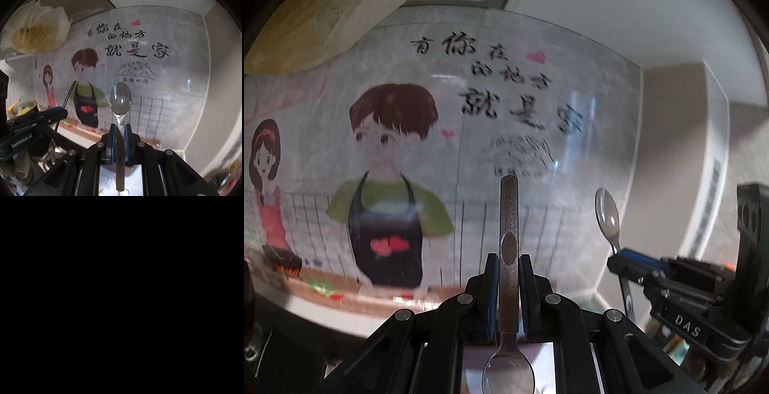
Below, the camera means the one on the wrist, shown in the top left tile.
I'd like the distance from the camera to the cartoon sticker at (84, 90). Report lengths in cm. 42.3 cm
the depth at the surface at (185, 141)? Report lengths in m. 0.331 m
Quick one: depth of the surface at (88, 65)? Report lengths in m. 0.369 m
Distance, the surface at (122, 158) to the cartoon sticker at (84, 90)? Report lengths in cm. 38.5 cm
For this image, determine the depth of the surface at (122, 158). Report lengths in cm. 10.7 cm
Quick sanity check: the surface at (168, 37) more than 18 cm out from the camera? yep
